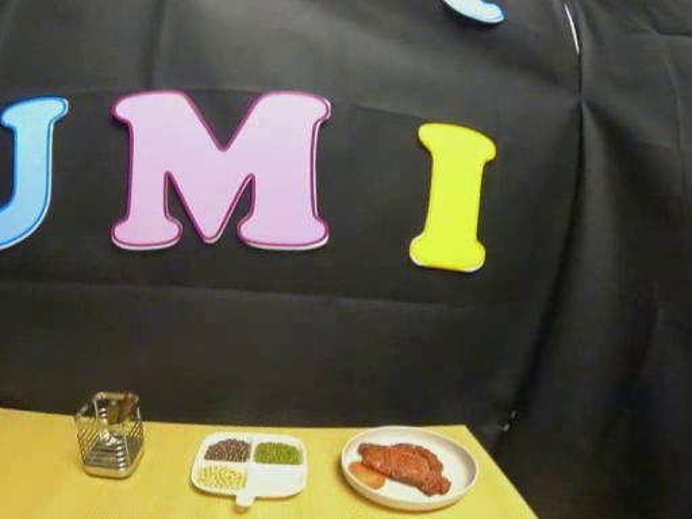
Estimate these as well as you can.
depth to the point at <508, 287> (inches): 35.7
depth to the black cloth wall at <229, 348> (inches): 29.5
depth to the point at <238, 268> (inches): 29.3
